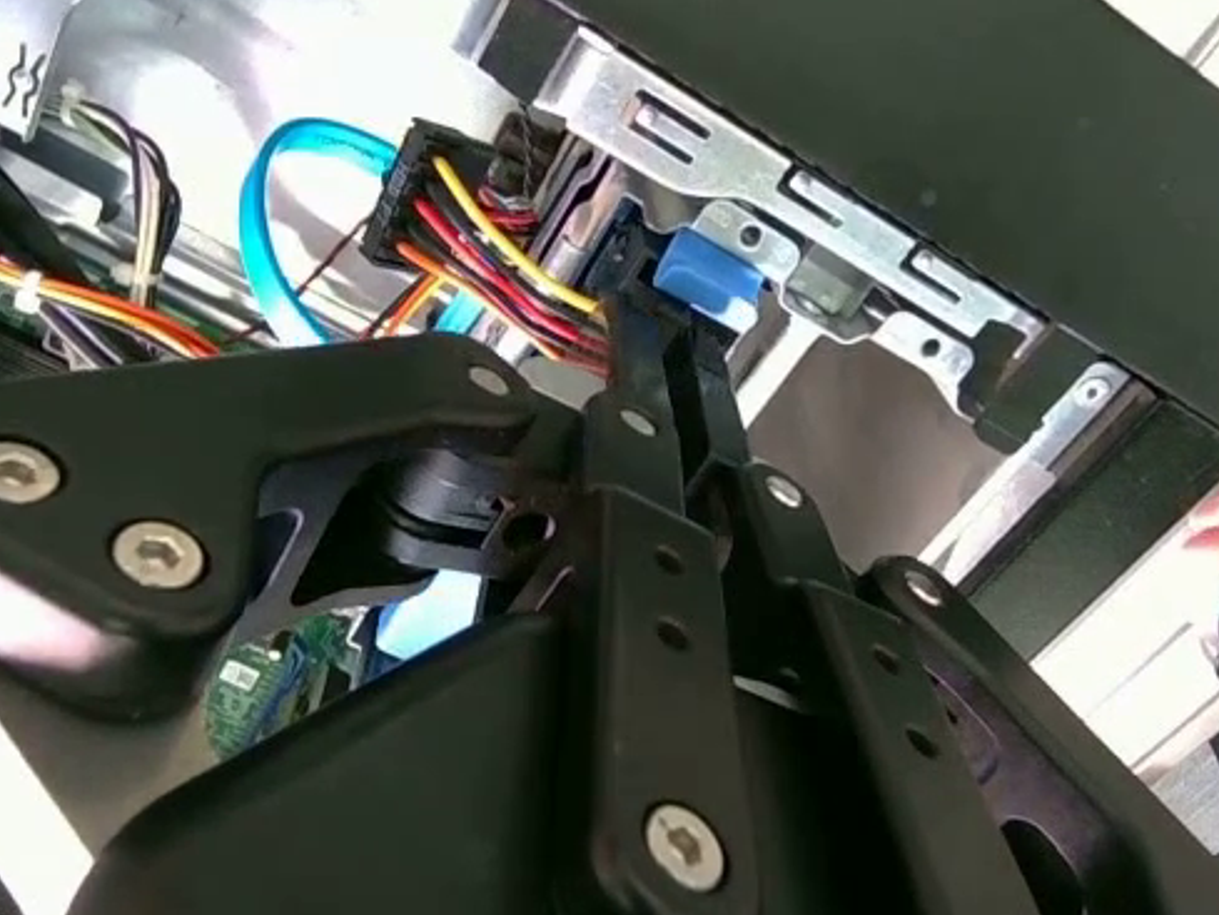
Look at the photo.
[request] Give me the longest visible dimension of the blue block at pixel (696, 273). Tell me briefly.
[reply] Somewhere around 0.6 in.
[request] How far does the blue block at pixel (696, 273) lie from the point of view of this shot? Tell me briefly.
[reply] The camera is 5.9 in from the blue block at pixel (696, 273).
